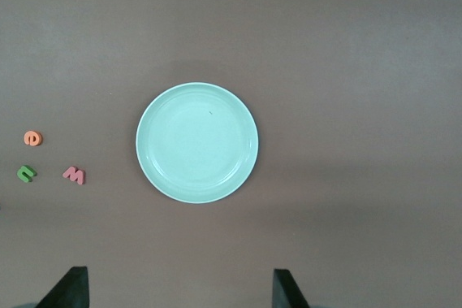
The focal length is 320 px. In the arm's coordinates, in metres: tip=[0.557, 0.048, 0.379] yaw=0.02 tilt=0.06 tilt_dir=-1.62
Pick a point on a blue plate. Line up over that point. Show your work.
Blue plate: at (197, 135)
Spot straight below the gripper: (196, 157)
Error right in the picture ≈ 0.004 m
Error up in the picture ≈ 0.037 m
Picture right, in the arm's axes = (cos(yaw), sin(yaw)) = (cos(0.02), sin(0.02)) = (1.000, 0.020)
Picture up, in the arm's axes = (-sin(yaw), cos(yaw)) = (-0.020, 1.000)
Move = error right · picture right + error up · picture up = 0.004 · (1.000, 0.020) + 0.037 · (-0.020, 1.000) = (0.003, 0.037) m
New position = tip + move = (0.557, 0.048) + (0.003, 0.037) = (0.560, 0.085) m
Distance to move = √(0.003² + 0.037²) = 0.037 m
Lined up before moving (within 0.02 m)? 0.037 ≥ 0.02, so no
